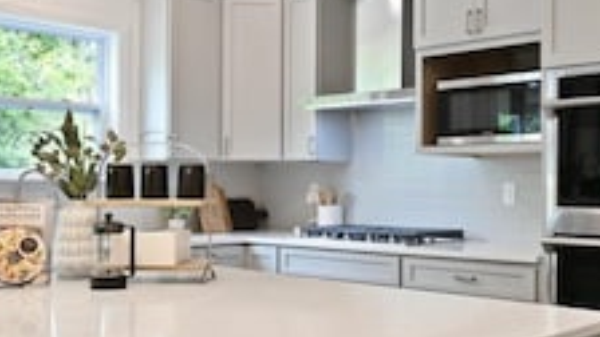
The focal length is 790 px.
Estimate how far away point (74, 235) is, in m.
2.504
